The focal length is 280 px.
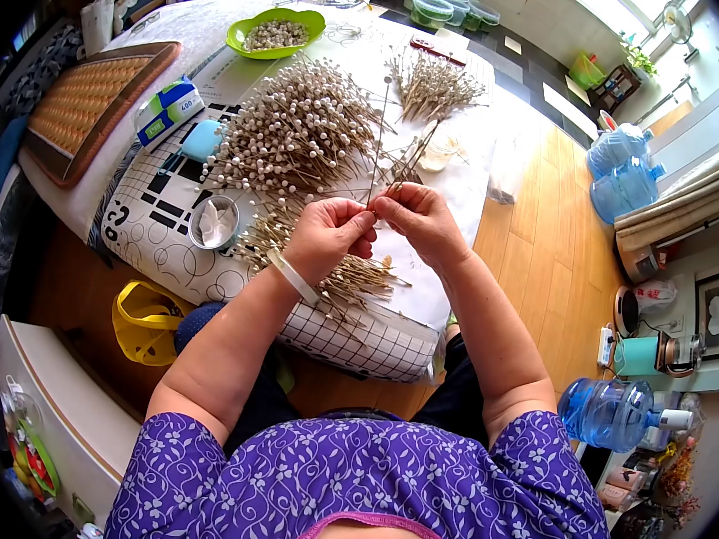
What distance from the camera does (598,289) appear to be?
3.053 feet

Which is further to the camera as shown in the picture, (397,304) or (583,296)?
(583,296)

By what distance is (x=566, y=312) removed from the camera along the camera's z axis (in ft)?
2.856

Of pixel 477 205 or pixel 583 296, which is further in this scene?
pixel 583 296

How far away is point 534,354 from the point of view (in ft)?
0.879

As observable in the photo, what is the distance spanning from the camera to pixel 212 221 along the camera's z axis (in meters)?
0.356

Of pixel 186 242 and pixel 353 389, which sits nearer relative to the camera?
pixel 186 242

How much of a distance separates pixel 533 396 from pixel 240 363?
0.326m

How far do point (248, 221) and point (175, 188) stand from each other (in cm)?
17.0

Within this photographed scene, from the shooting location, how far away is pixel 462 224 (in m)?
0.454

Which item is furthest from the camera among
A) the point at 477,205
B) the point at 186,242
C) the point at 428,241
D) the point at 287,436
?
the point at 477,205

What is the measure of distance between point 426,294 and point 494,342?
0.489 ft

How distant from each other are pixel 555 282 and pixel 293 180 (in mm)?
1028

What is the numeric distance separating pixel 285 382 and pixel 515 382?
60.1 centimetres

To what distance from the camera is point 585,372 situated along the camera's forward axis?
82.9cm

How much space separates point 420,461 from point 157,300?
2.272 ft

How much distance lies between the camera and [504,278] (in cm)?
87.5

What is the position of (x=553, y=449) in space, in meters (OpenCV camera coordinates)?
(0.169, 0.162, 0.159)

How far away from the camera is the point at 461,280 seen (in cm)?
28.6

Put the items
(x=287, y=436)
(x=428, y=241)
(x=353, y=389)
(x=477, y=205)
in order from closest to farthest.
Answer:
(x=287, y=436), (x=428, y=241), (x=477, y=205), (x=353, y=389)

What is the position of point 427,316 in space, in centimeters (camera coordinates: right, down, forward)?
(10.1, 7.1, 40.3)

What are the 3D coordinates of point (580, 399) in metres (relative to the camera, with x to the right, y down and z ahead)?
(0.813, 0.492, 0.688)

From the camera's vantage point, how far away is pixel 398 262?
413 mm
